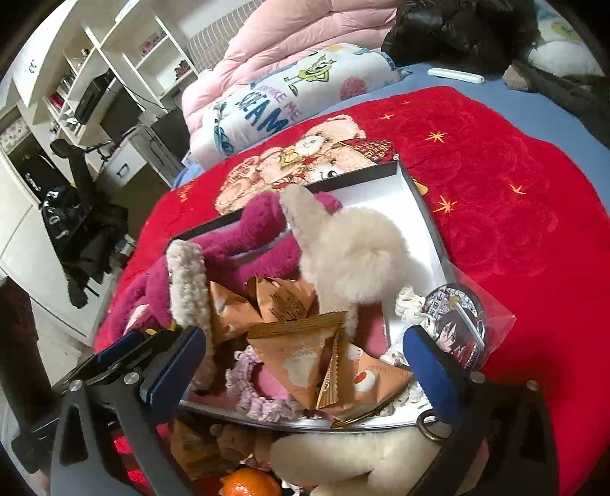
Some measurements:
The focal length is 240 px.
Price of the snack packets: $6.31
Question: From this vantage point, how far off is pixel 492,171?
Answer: 171 mm

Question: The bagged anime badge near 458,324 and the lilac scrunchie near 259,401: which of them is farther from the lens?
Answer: The lilac scrunchie

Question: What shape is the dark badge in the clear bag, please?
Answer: The badge is round.

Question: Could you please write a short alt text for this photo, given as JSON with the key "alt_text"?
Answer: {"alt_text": "A robot gripper over a box of plush items and orange-brown snack packets on a red blanket on a bed"}

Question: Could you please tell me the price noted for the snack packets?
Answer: $6.31

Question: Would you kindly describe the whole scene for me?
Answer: A shallow white box with dark edges sits on a red blanket on a bed, holding fluffy items, shiny orange-brown packets, a scrunchie and a bagged badge. Dark gripper fingers with blue pads reach in from the bottom of the view. Behind are a pink quilt, a cartoon-print white item, and white shelves and cupboards to the left.

